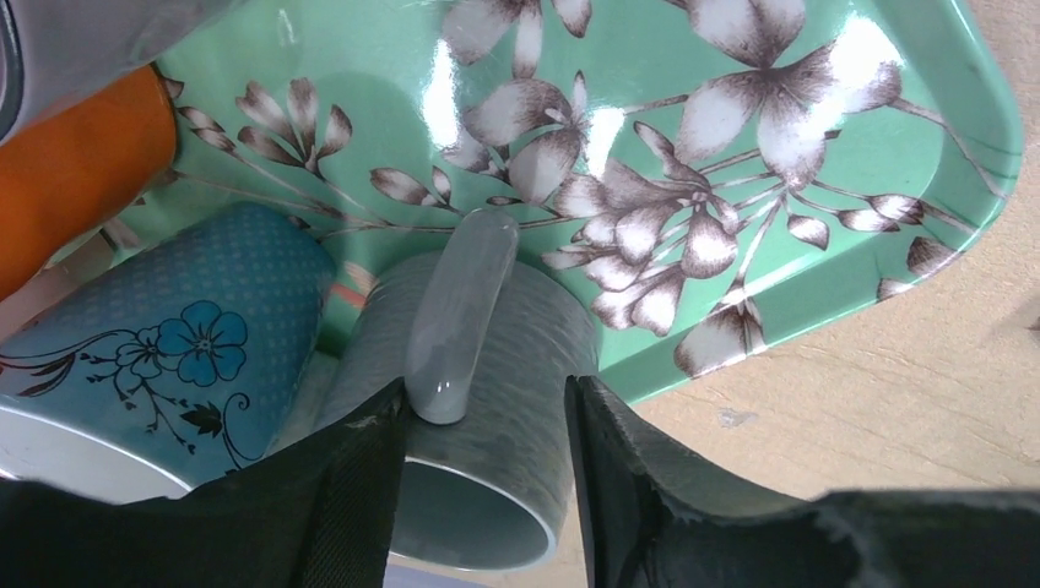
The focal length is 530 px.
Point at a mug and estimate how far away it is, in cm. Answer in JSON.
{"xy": [150, 373], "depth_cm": 14.0}
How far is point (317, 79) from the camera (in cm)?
16.4
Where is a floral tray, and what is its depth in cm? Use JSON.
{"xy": [746, 156], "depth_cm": 15.6}
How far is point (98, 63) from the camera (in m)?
0.094
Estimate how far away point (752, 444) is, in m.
0.262
